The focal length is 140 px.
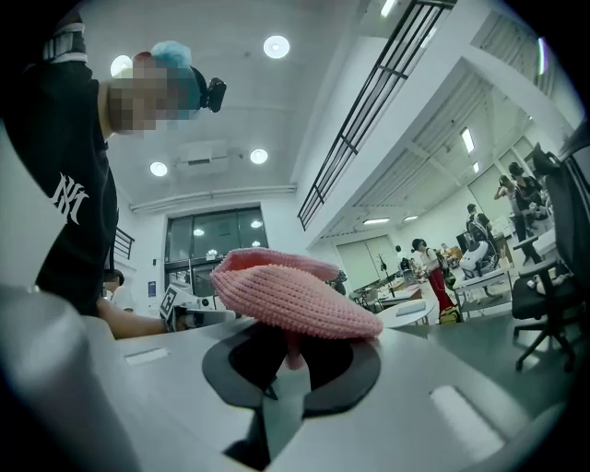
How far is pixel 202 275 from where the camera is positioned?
12.966 ft

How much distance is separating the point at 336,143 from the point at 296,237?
3.271 m

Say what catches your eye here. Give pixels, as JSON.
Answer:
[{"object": "cloth", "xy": [290, 295]}]

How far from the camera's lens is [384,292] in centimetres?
430.3

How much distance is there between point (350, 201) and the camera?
270.7 centimetres

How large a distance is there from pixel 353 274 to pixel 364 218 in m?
2.214

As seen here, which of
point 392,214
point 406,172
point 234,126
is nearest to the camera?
point 406,172

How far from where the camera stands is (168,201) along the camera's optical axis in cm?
383.1

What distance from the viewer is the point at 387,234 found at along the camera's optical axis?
258.03 inches

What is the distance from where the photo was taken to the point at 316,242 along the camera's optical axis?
206.17 inches

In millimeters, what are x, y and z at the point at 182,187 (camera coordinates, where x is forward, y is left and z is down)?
(4198, 4032, -1926)

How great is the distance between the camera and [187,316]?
210 mm

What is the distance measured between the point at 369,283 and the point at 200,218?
7181 millimetres

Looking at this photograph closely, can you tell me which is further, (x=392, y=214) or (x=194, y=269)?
(x=392, y=214)

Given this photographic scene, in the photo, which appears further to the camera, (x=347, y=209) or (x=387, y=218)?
(x=387, y=218)

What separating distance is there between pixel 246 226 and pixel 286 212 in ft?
5.258

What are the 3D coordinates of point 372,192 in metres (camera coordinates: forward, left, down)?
(3.028, -1.962, -1.158)

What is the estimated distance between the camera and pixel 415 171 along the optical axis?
8.149 ft
